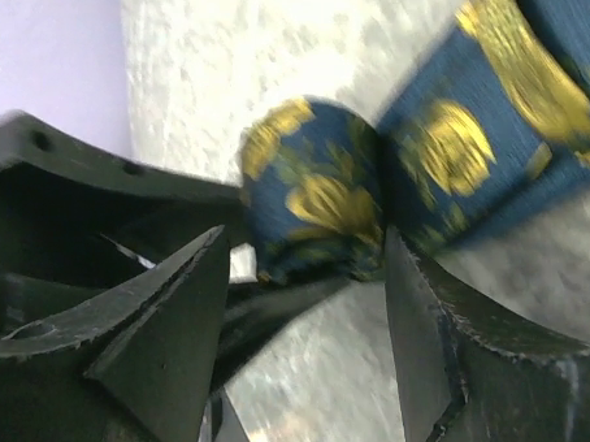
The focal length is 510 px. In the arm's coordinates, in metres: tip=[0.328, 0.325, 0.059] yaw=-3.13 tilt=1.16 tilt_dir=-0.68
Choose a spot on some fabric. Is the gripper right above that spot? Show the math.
Fabric: at (582, 61)
Spot straight below the gripper: (423, 217)
Gap right in the image ≈ 0.063 m
Gap up in the image ≈ 0.051 m
Image right, in the arm's axes = (cos(yaw), sin(yaw)) = (cos(-3.13), sin(-3.13)) = (-1.000, -0.012)
Image up, in the arm's axes = (-sin(yaw), cos(yaw)) = (0.012, -1.000)
Move = gap right * image right + gap up * image up = 0.063 * (-1.000, -0.012) + 0.051 * (0.012, -1.000) = (-0.062, -0.052) m
Goal = tip + move = (0.328, 0.325) + (-0.062, -0.052) = (0.266, 0.273) m
Length of the move = sqrt((-0.062)^2 + (-0.052)^2) = 0.081 m
Lined up (within 0.02 m)? 0.081 >= 0.02, so no
